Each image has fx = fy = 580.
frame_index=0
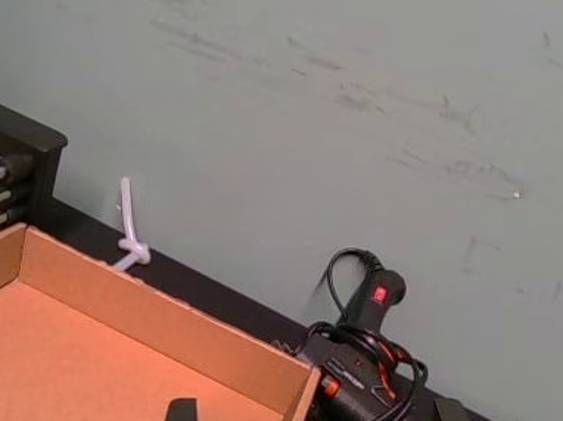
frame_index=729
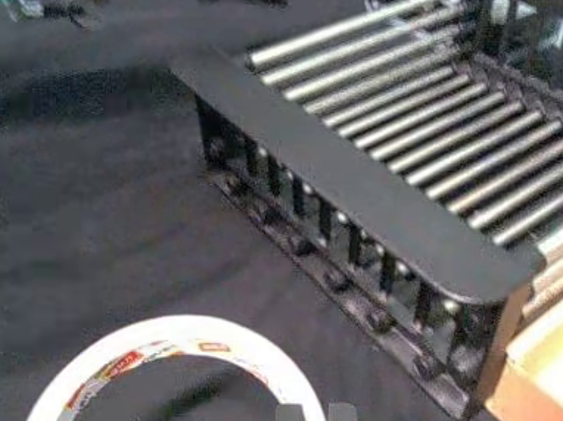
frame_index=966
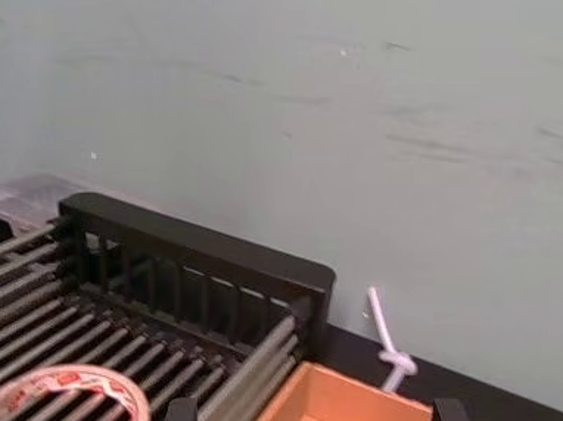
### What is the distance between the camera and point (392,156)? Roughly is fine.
407 millimetres

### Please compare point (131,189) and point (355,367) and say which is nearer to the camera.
point (355,367)

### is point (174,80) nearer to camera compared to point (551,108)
no

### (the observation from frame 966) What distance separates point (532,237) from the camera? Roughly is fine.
377 millimetres

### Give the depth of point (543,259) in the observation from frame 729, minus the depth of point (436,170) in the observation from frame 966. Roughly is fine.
-196 millimetres

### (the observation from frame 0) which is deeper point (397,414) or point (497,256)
point (497,256)

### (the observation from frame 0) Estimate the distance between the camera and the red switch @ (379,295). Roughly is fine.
382 millimetres

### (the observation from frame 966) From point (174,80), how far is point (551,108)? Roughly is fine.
284 millimetres

